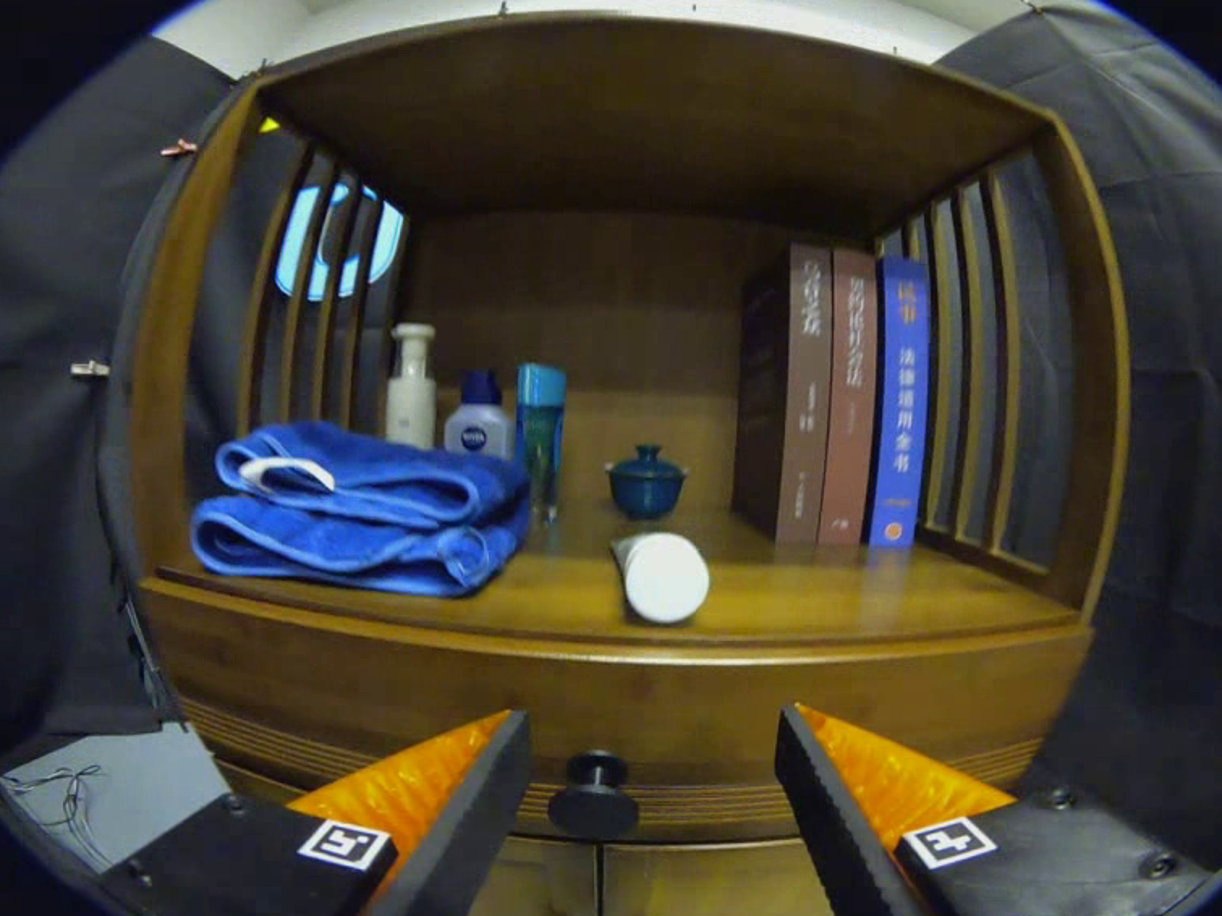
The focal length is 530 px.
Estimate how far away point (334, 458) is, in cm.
27.7
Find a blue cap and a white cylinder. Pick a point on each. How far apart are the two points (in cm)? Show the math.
Blue cap: pixel (539, 382), depth: about 39.0 cm
White cylinder: pixel (662, 564), depth: about 22.1 cm
Gap in the image plane: about 16.4 cm
Depth gap = 39.0 - 22.1 = 16.9 cm
Total distance = sqrt(gap in the image plane^2 + depth gap^2) = sqrt(16.4^2 + 16.9^2) = 23.5 cm
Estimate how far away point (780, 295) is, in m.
0.383
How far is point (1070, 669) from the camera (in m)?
0.210
